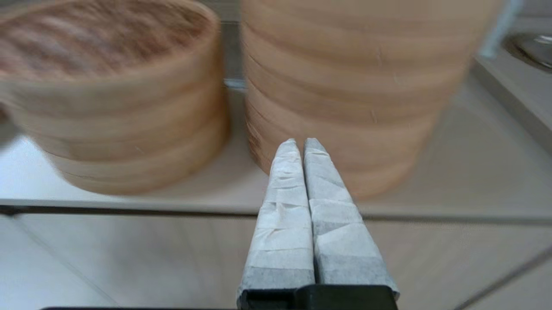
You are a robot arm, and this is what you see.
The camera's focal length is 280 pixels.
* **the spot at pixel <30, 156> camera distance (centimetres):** 40.9
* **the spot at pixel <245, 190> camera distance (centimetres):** 39.0
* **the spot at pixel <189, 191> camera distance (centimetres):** 39.0
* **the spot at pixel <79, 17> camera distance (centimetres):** 37.6
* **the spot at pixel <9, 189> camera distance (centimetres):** 37.2
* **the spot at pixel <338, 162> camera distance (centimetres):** 33.7
